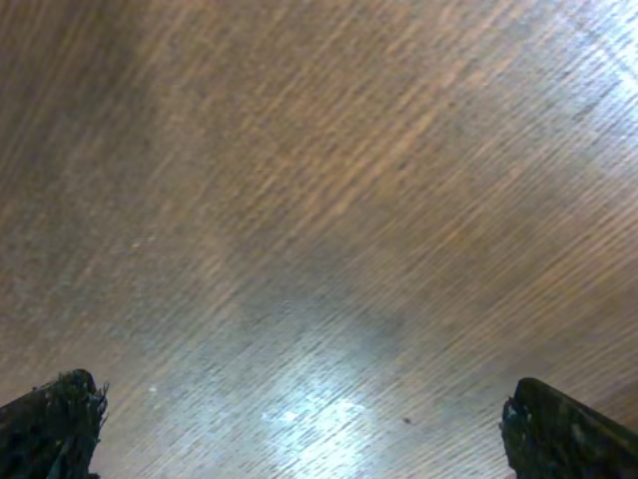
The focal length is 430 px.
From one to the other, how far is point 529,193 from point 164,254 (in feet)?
0.352

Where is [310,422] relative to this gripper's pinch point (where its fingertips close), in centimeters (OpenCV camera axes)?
(0.0, 3.2, 6.2)

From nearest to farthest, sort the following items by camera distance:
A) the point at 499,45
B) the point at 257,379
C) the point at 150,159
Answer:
the point at 499,45
the point at 150,159
the point at 257,379

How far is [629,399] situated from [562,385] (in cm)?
2.1

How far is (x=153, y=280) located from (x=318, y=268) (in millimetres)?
54

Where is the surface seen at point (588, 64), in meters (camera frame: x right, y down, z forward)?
(0.062, -0.041, 0.101)

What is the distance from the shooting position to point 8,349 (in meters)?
0.160

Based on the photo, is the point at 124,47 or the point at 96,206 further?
the point at 96,206

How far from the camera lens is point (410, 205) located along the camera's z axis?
0.390 feet

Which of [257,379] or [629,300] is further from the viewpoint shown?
[257,379]

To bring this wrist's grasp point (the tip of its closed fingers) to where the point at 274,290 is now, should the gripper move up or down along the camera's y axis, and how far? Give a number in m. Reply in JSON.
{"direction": "up", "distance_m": 0.018}

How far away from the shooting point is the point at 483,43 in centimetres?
10.1

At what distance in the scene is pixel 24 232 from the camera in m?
0.137

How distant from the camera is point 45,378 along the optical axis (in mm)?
164

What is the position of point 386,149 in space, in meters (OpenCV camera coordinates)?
(0.017, -0.023, 0.113)

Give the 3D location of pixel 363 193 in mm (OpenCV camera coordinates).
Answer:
(12, -13, 119)

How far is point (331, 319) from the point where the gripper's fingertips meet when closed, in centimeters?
4.4

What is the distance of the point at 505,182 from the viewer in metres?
0.114

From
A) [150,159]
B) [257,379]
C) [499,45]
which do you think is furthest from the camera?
[257,379]

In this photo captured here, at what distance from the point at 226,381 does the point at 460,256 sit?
0.091 m

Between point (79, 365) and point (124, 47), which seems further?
point (79, 365)

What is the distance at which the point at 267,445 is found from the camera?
165 millimetres

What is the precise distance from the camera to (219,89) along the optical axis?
11.1 centimetres

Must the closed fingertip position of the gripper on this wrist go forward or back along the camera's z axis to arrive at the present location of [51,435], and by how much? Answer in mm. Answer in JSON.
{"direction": "back", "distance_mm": 18}

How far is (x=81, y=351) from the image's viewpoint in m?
0.156

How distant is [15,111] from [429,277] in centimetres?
12.9

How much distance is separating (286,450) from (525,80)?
0.148 m
